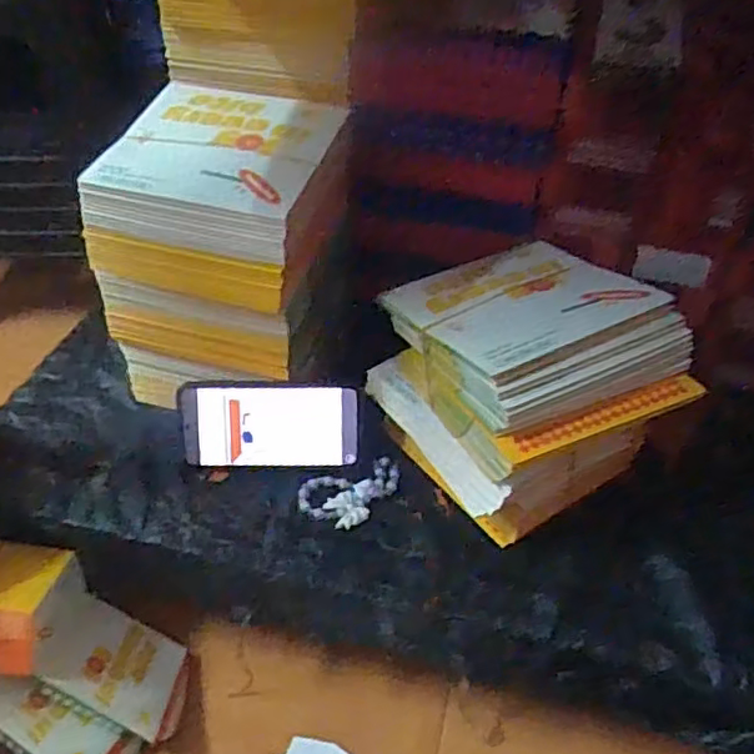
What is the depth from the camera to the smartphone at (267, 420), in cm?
63.9
